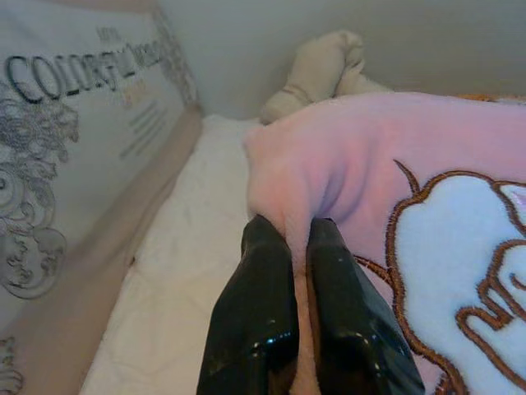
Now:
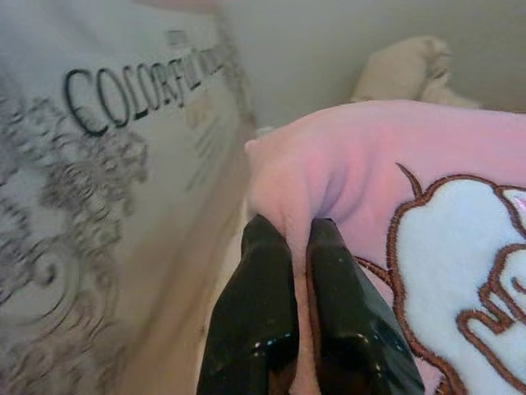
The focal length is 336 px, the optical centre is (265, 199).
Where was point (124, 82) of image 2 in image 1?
[57, 68]
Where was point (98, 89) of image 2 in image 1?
[33, 71]
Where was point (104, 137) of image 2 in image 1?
[40, 105]
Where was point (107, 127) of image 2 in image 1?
[42, 98]
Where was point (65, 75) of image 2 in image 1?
[6, 59]
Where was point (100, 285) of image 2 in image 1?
[40, 201]
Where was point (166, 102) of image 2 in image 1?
[98, 85]
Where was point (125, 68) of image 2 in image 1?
[57, 57]
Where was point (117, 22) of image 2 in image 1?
[50, 22]
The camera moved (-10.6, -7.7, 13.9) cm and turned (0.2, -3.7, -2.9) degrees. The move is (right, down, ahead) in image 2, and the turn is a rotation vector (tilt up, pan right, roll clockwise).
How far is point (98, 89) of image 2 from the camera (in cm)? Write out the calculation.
Match in image 1: (33, 71)
Lens distortion: small
Corrected for the turn = (33, 71) rotated by (-0.2, 3.7, 2.9) degrees = (70, 67)
Disparity in x = 70 - 98 = -28 px
Pixels from centre = 70 - 265 = -195 px
Depth = (focal length × move right - pixels from centre × move ahead) / disparity = (336 × (-10.6) - (-195) × 13.9) / (-28) = (-3561.6 - (-2710.5)) / (-28) = -851.1 / (-28) = 30.4 cm
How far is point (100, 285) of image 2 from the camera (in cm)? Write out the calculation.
Match in image 1: (40, 201)
Lens distortion: small
Corrected for the turn = (40, 201) rotated by (-0.2, 3.7, 2.9) degrees = (70, 192)
Disparity in y = 192 - 285 = -93 px
Pixels from centre = 192 - 199 = -7 px
Depth = (focal length × move down - pixels from centre × move ahead) / disparity = (336 × (-7.7) - (-7) × 13.9) / (-93) = (-2587.2 - (-97.3)) / (-93) = -2489.9 / (-93) = 26.8 cm
